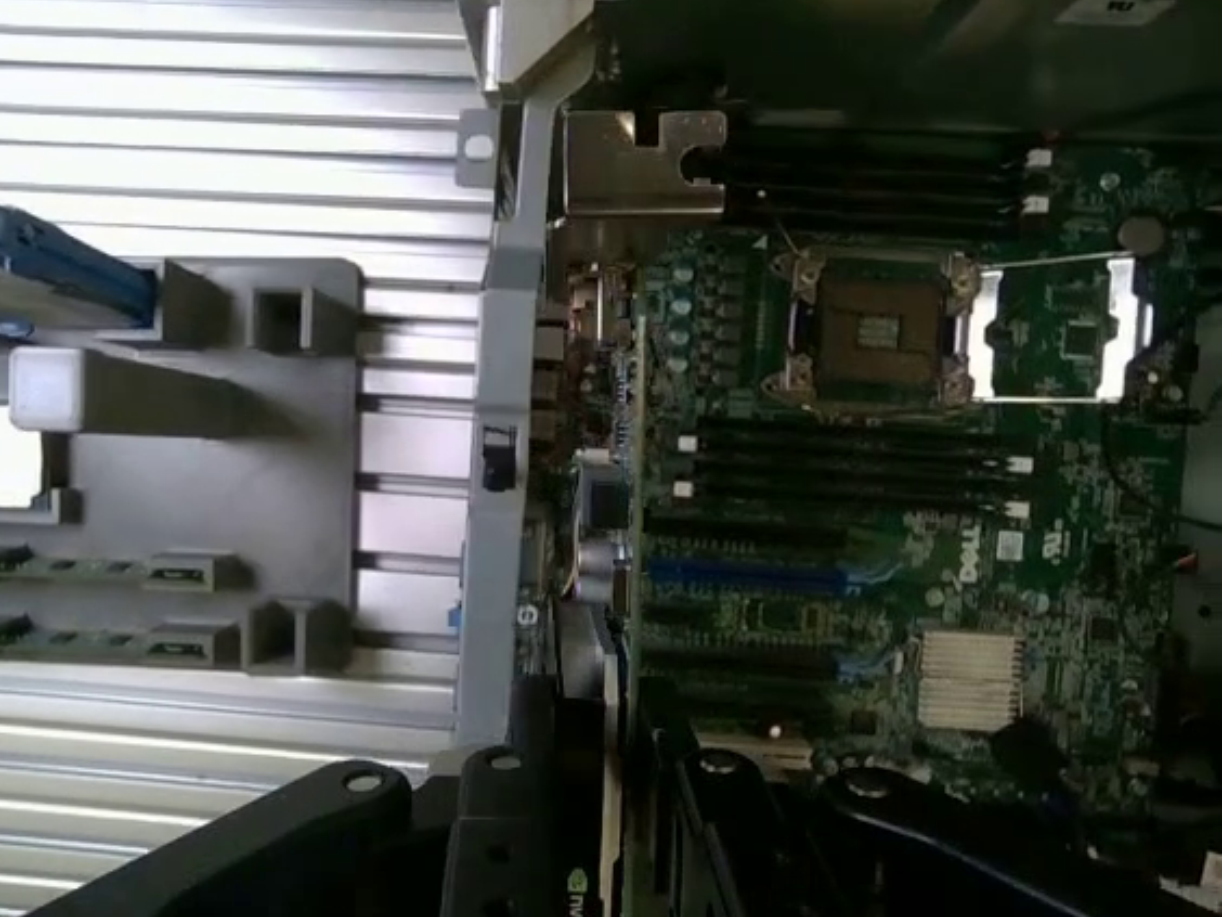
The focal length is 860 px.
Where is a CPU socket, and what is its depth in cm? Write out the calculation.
Position in the image: (878, 319)
Endpoints: (789, 323), (967, 336)
Size in the image = √((967 - 789)² + (336 - 323)²) = 178 px
Physical size ≈ 7.8 cm
Depth = focal length × physical size / size in the image = 860 × 7.8 / 178 = 37.7 cm
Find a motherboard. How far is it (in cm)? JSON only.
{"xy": [902, 451], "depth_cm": 38.9}
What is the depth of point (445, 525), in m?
0.427
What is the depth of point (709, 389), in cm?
39.6
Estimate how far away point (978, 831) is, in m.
0.096
